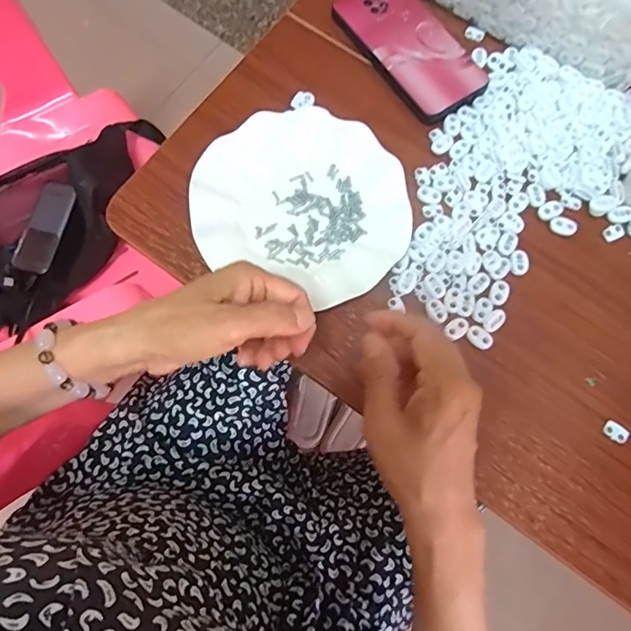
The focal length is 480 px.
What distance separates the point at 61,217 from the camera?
632 mm

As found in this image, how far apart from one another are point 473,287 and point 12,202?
2.164ft

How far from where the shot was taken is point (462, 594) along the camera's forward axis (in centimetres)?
29.3

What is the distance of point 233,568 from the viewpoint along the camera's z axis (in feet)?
1.284

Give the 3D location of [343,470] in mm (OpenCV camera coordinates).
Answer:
(31, 174, 540)

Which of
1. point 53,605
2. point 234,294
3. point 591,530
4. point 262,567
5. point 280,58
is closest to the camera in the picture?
point 53,605

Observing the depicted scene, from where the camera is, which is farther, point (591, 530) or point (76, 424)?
point (76, 424)

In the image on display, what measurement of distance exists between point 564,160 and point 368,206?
7.41 inches

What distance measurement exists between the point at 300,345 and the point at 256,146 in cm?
22.1

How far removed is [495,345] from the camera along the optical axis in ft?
1.384

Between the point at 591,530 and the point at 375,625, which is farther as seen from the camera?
the point at 375,625

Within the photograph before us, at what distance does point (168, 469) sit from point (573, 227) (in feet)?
1.462

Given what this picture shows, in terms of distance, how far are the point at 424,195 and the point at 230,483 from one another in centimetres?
33.4

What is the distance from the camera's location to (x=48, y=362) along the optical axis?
0.923 ft

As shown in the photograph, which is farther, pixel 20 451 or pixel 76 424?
pixel 76 424

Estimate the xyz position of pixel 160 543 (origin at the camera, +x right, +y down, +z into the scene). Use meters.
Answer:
(-0.118, 0.174, 0.359)

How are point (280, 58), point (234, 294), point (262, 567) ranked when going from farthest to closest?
1. point (280, 58)
2. point (262, 567)
3. point (234, 294)

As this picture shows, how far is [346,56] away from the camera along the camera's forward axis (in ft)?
1.606

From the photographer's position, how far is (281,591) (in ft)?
1.420

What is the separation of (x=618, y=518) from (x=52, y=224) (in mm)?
693

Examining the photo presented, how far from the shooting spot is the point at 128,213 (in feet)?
1.433

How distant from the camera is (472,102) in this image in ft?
1.574

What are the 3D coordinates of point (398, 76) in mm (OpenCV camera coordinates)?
(80, -231, 481)
